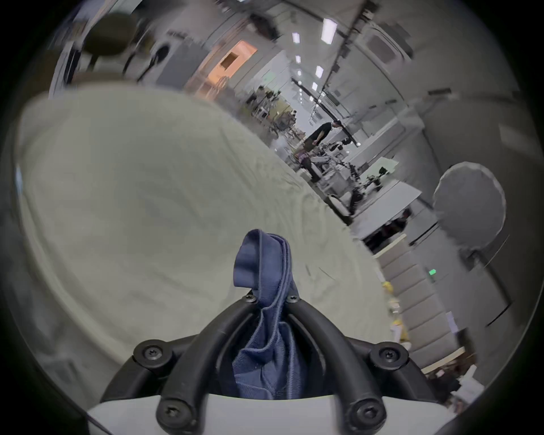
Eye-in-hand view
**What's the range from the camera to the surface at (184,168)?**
Roughly 31.5 centimetres from the viewpoint.

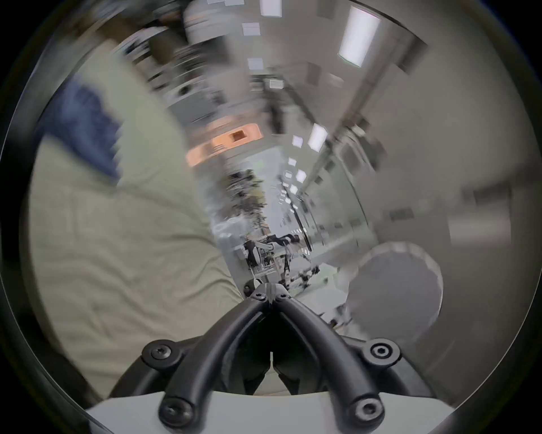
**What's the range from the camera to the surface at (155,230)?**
Roughly 48.8 centimetres from the viewpoint.

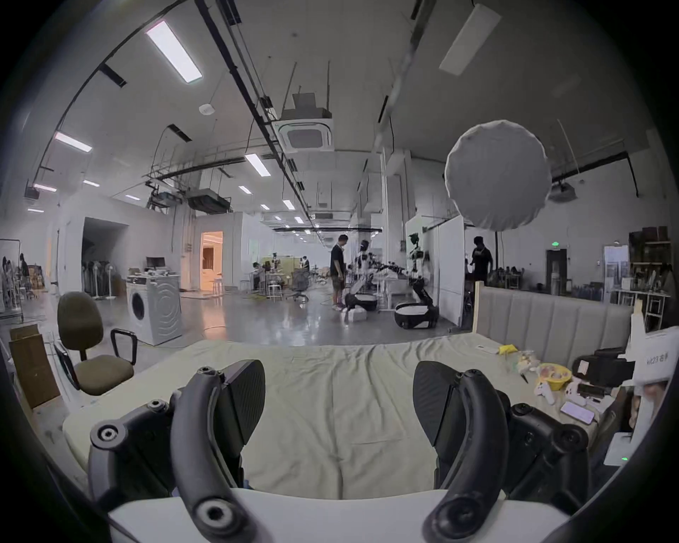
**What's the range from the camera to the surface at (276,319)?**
Roughly 370.4 centimetres from the viewpoint.

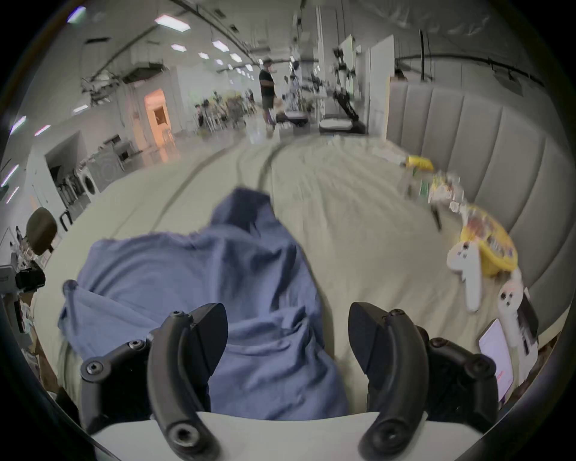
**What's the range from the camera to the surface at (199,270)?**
Roughly 25.0 centimetres from the viewpoint.

